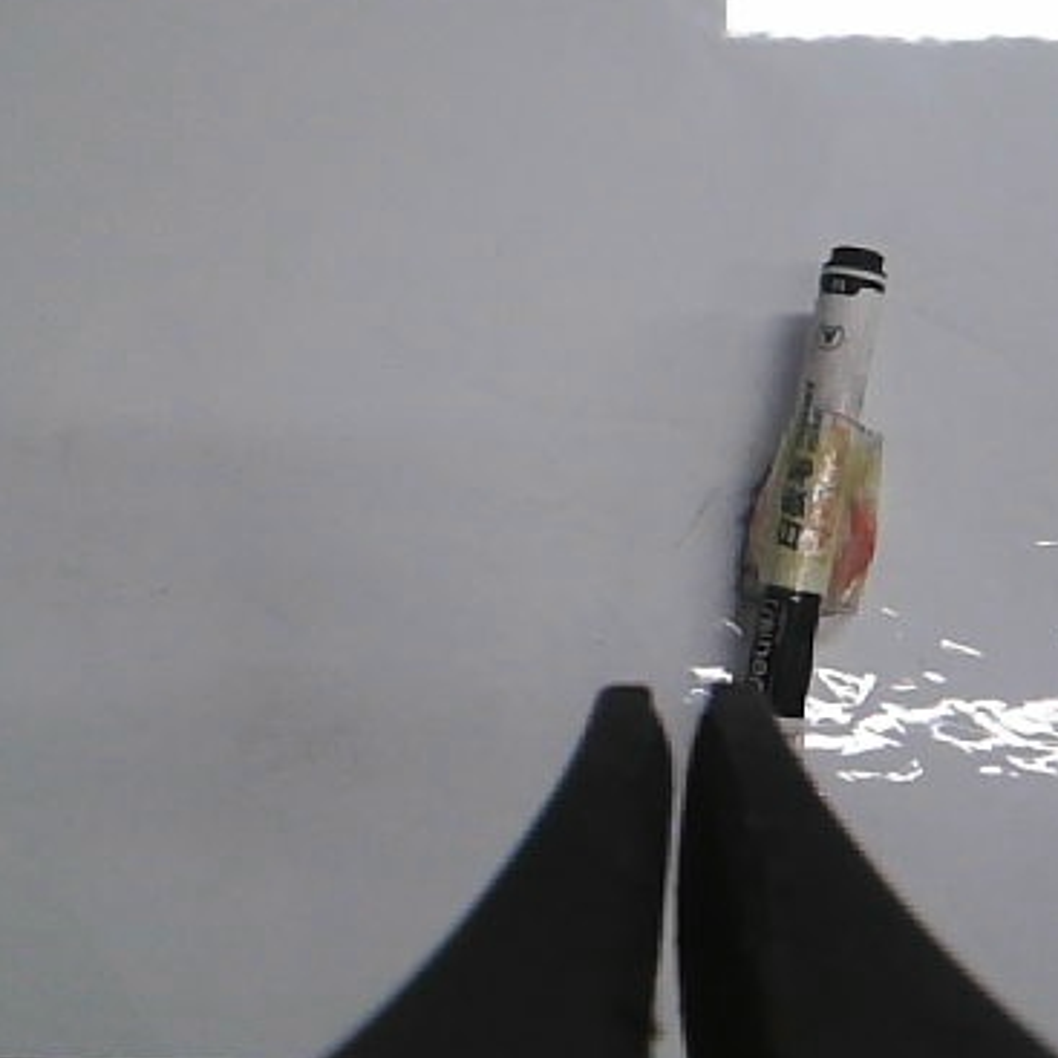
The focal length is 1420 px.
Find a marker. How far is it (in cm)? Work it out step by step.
Pixel: (799, 529)
Edge pixels: (770, 472), (841, 485)
Span in the image = √((841 − 770)² + (485 − 472)²) = 72 px
Physical span ≈ 1.6 cm
Distance from the camera = focal length × physical span ÷ span in the image = 1420 × 1.6 ÷ 72 = 31.6 cm
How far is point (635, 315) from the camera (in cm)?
34.8
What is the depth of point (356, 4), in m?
0.356
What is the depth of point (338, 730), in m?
0.328
